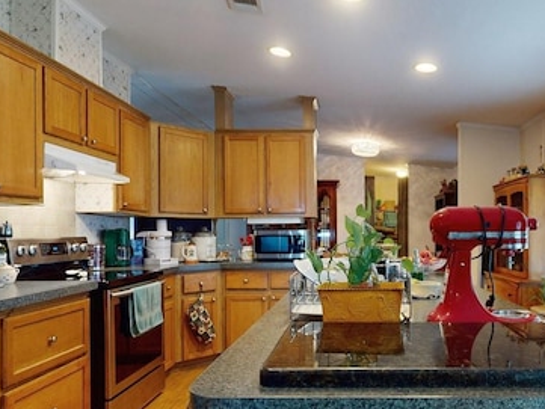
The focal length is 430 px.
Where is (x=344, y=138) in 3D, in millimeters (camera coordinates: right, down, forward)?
(998, -872, 5809)

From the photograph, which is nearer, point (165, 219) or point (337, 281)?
point (337, 281)

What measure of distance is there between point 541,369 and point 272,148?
367 centimetres

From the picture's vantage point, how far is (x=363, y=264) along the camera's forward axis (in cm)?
104

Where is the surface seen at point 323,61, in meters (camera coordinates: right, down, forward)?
(0.39, -1.02, 3.20)

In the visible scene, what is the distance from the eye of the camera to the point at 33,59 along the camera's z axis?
2527mm

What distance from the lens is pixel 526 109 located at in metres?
3.82

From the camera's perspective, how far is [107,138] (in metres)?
3.21

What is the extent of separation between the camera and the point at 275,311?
143cm

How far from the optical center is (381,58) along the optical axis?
3030 millimetres

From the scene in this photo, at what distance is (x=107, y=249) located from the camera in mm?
3590

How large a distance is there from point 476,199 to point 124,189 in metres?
3.43

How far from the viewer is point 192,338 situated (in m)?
3.67

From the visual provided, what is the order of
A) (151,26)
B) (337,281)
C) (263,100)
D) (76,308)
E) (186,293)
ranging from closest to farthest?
1. (337,281)
2. (76,308)
3. (151,26)
4. (186,293)
5. (263,100)

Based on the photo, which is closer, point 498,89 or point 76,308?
point 76,308

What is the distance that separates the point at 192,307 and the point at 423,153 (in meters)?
4.30

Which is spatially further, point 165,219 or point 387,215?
point 387,215

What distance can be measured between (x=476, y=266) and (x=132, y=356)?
3577 mm

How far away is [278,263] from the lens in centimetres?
393

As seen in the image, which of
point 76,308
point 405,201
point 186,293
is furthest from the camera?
point 405,201

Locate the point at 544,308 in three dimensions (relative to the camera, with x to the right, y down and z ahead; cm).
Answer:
(212, 81, 309)

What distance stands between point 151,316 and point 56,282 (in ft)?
2.33

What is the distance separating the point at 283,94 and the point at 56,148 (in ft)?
6.93
